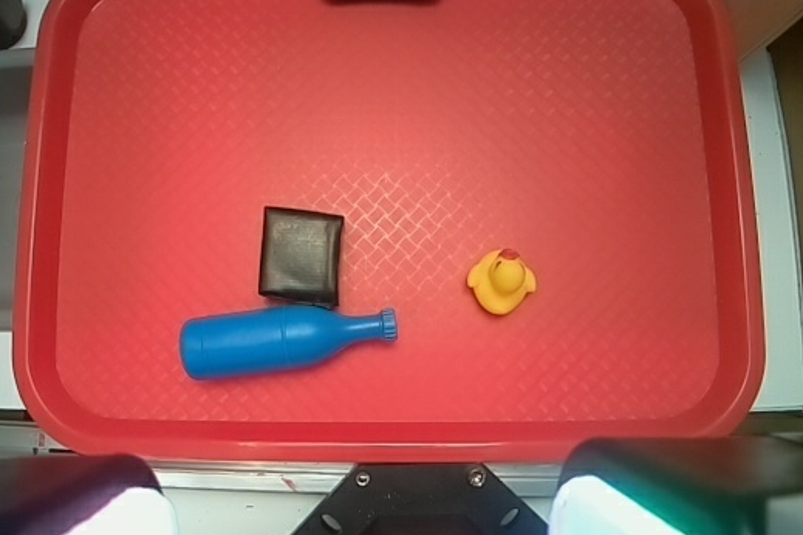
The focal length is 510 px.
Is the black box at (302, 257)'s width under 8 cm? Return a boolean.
true
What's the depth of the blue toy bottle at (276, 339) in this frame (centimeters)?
26.2 cm from the camera.
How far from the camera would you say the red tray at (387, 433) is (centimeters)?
Somewhere near 27.2 cm.
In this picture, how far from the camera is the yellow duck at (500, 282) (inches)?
Maybe 10.5 in.
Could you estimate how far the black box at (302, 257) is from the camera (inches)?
I'd say 10.7 in.
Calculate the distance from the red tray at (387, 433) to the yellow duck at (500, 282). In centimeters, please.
That's roughly 10.0 cm.
